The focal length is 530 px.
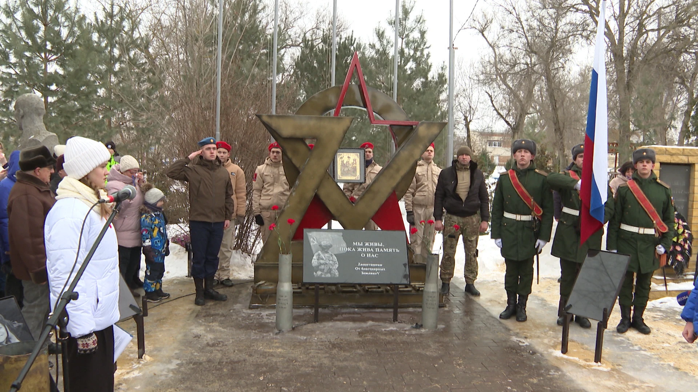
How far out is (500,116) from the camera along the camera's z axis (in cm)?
2784

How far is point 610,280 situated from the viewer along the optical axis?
4.97 meters

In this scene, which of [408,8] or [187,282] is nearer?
[187,282]

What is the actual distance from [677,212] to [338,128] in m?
4.73

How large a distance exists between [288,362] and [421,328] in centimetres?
163

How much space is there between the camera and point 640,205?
5.55m

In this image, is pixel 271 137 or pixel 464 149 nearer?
pixel 464 149

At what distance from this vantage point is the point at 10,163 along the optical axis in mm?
4855

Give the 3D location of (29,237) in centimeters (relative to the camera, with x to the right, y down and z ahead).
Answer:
(-227, 29, 376)

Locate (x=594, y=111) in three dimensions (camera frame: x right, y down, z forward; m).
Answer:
(2.44, -0.84, 5.25)

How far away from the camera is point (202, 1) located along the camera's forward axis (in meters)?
14.4

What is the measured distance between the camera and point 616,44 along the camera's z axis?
1998 cm

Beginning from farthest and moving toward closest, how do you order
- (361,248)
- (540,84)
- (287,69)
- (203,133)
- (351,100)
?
(540,84) > (287,69) > (203,133) > (351,100) > (361,248)

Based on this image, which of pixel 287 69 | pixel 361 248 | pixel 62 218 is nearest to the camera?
pixel 62 218

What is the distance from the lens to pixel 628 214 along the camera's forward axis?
5605 millimetres

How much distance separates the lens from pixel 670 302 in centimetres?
671

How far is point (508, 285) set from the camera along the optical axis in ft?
19.8

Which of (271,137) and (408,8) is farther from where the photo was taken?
(408,8)

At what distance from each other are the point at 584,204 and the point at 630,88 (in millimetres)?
17587

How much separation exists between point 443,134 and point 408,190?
16265 mm

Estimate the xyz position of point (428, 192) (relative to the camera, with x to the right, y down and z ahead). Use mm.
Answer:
(1169, -46, 7816)

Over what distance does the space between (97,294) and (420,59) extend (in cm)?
1680

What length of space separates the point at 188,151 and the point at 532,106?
22.2 m
